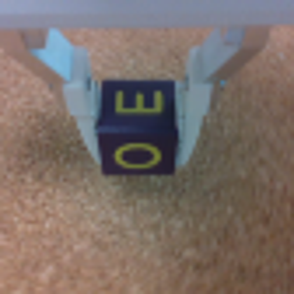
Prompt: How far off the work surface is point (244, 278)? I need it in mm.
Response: approx. 0 millimeters

